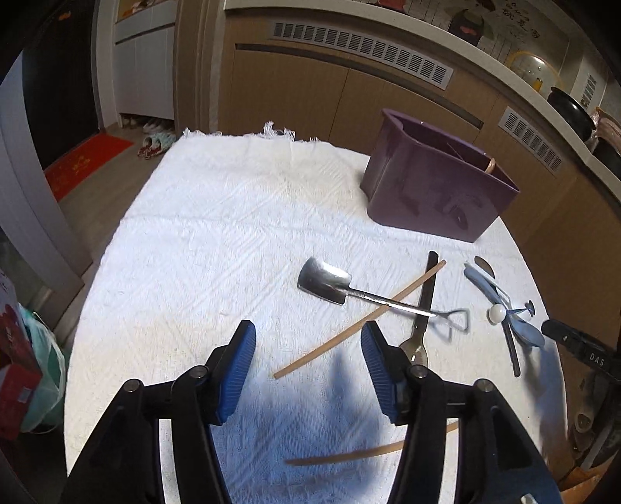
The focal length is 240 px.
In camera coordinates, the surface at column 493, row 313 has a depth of 20.6 centimetres.
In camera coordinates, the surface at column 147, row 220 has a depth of 19.2 centimetres.
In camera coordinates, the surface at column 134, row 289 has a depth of 15.2 centimetres.
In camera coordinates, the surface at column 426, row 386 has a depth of 6.7 centimetres.
